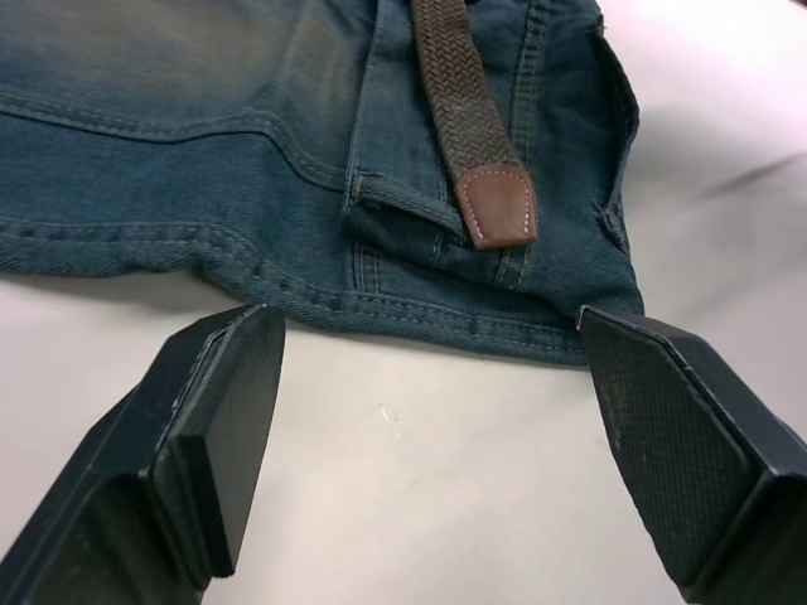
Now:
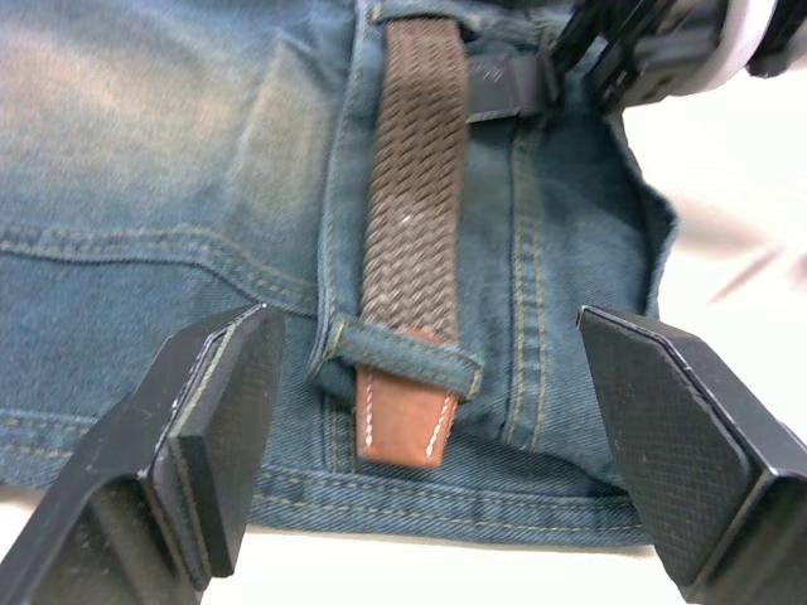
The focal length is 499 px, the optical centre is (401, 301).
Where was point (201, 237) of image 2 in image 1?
[263, 116]
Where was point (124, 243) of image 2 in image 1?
[202, 126]
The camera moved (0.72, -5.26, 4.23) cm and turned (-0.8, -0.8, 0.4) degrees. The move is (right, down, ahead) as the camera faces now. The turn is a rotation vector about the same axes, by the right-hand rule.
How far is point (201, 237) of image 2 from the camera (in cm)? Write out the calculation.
In image 1: (263, 116)
Lens distortion: small
Without the rotation = (263, 116) rotated by (0.8, 0.8, -0.4) degrees = (268, 110)
Parallax in y = 110 - 237 = -127 px
Pixels from centre = 110 - 301 = -191 px
Depth = (focal length * move down - pixels from centre * move ahead) / parallax = (499 * (-5.26) - (-191) * 4.23) / (-127) = (-2624.74 - (-807.93)) / (-127) = -1816.81 / (-127) = 14.3 cm
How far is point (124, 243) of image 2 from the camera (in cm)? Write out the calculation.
In image 1: (202, 126)
Lens distortion: small
Without the rotation = (202, 126) rotated by (0.8, 0.8, -0.4) degrees = (208, 120)
Parallax in y = 120 - 243 = -123 px
Pixels from centre = 120 - 301 = -181 px
Depth = (focal length * move down - pixels from centre * move ahead) / parallax = (499 * (-5.26) - (-181) * 4.23) / (-123) = (-2624.74 - (-765.63)) / (-123) = -1859.11 / (-123) = 15.1 cm
